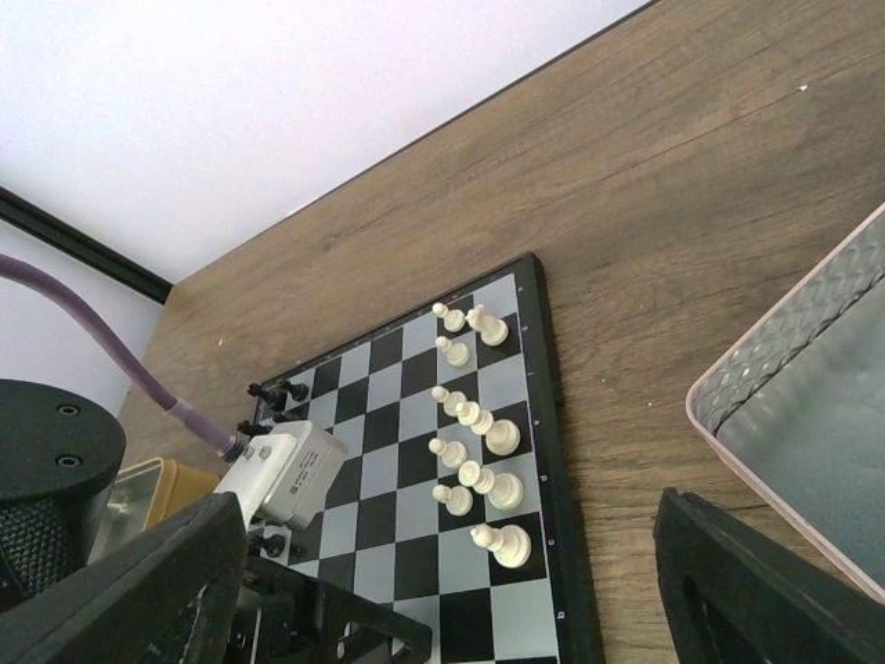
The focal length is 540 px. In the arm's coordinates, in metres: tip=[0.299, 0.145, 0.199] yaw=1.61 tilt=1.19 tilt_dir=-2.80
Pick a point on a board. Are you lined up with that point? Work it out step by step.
Board: pixel (382, 540)
Going straight down, the gripper lands at: (727, 648)
Gap right in the image: about -0.173 m
Gap up in the image: about 0.066 m
Image right, in the arm's axes = (cos(yaw), sin(yaw)) = (cos(1.61), sin(1.61)) = (-0.039, 0.999)
Image up, in the arm's axes = (-sin(yaw), cos(yaw)) = (-0.999, -0.039)
Move = gap right * image right + gap up * image up = -0.173 * (-0.039, 0.999) + 0.066 * (-0.999, -0.039) = (-0.059, -0.175) m
New position = tip + move = (0.299, 0.145) + (-0.059, -0.175) = (0.240, -0.030) m
Distance to move = sqrt((-0.059)^2 + (-0.175)^2) = 0.185 m
Lined up (within 0.02 m)? 0.185 >= 0.02, so no
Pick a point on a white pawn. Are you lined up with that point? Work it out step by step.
White pawn: pixel (508, 542)
Going straight down, the gripper lands at: (727, 648)
Gap right in the image: about -0.081 m
Gap up in the image: about 0.047 m
Image right, in the arm's axes = (cos(yaw), sin(yaw)) = (cos(1.61), sin(1.61)) = (-0.039, 0.999)
Image up, in the arm's axes = (-sin(yaw), cos(yaw)) = (-0.999, -0.039)
Move = gap right * image right + gap up * image up = -0.081 * (-0.039, 0.999) + 0.047 * (-0.999, -0.039) = (-0.044, -0.083) m
New position = tip + move = (0.299, 0.145) + (-0.044, -0.083) = (0.255, 0.062) m
Distance to move = sqrt((-0.044)^2 + (-0.083)^2) = 0.094 m
Lined up (within 0.02 m)? 0.094 >= 0.02, so no
